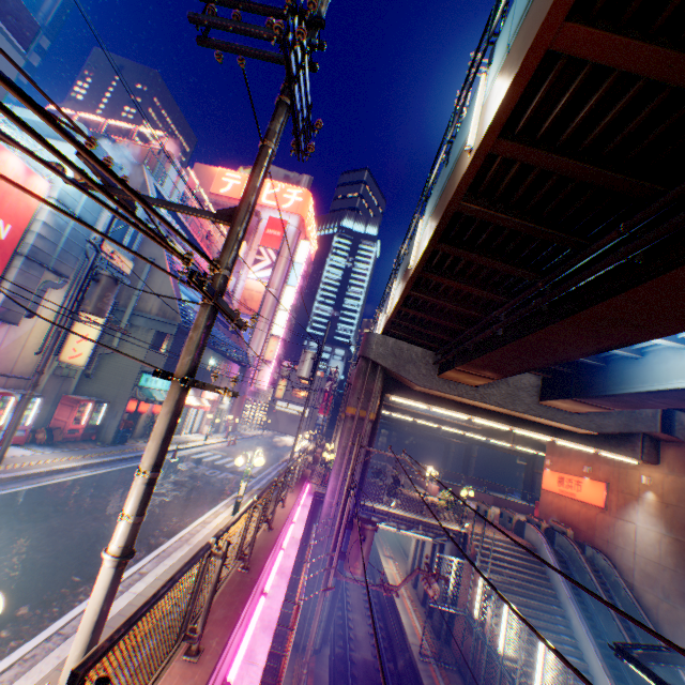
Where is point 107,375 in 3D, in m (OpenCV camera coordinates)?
(-13.15, 1.83, 19.17)

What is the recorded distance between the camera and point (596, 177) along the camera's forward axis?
19.2 ft

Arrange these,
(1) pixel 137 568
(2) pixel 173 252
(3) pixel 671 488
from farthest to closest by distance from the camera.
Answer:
(3) pixel 671 488, (1) pixel 137 568, (2) pixel 173 252

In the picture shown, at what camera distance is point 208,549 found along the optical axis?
14.1 ft

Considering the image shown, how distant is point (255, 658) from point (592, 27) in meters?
10.1

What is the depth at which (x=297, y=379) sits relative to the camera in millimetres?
66562

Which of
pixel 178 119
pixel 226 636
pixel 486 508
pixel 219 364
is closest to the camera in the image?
pixel 226 636

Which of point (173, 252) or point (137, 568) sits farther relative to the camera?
point (137, 568)

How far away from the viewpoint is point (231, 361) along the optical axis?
34188mm

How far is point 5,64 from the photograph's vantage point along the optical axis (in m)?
9.41

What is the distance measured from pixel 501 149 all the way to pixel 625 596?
79.2 ft

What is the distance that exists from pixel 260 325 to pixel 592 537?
3603 centimetres

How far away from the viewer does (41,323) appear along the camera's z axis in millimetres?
14477

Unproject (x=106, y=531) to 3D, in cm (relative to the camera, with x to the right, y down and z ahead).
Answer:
(-637, 510, 924)

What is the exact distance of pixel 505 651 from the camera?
1396 centimetres

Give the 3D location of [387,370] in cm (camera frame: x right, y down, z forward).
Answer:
(248, 154, 1866)

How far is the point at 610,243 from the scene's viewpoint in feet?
22.3

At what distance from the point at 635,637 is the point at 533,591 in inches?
205

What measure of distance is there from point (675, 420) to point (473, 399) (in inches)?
420

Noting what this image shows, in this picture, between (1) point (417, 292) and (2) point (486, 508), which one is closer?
(1) point (417, 292)

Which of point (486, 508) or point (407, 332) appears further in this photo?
point (486, 508)

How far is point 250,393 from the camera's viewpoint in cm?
4297

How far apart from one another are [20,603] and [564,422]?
68.3ft
